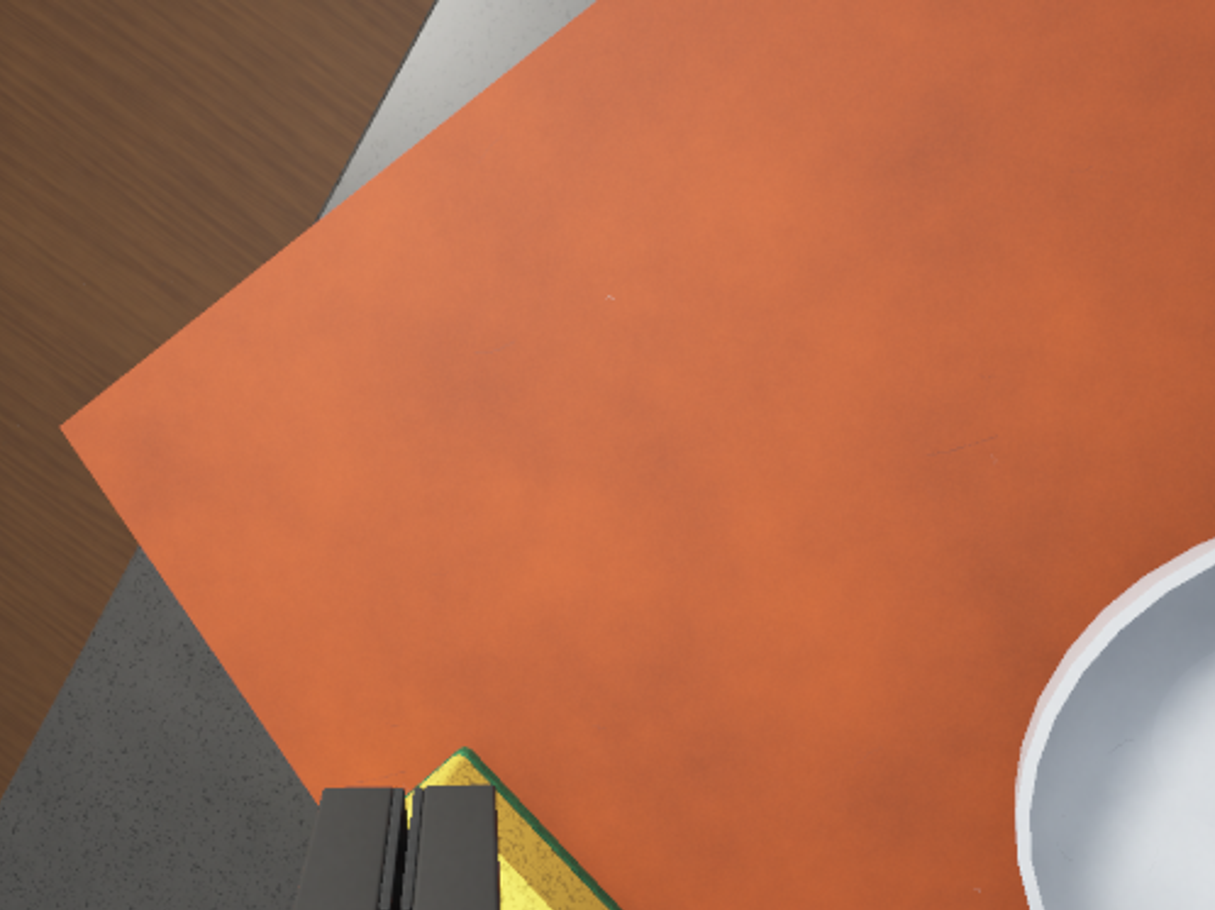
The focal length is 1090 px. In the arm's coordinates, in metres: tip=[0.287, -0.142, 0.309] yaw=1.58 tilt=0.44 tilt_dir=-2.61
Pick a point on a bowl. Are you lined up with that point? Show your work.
Bowl: pixel (1199, 811)
Where the gripper would land: (653, 508)
Gap right in the image ~ 0.154 m
Gap up in the image ~ -0.081 m
Image right, in the arm's axes = (cos(yaw), sin(yaw)) = (cos(1.58), sin(1.58)) = (-0.009, 1.000)
Image up, in the arm's axes = (-sin(yaw), cos(yaw)) = (-1.000, -0.009)
Move = gap right * image right + gap up * image up = 0.154 * (-0.009, 1.000) + (-0.081) * (-1.000, -0.009) = (0.080, 0.155) m
Goal = tip + move = (0.287, -0.142) + (0.080, 0.155) = (0.367, 0.013) m
Distance to move = sqrt(0.080**2 + 0.155**2) = 0.174 m
Lined up (within 0.02 m)? 0.174 >= 0.02, so no
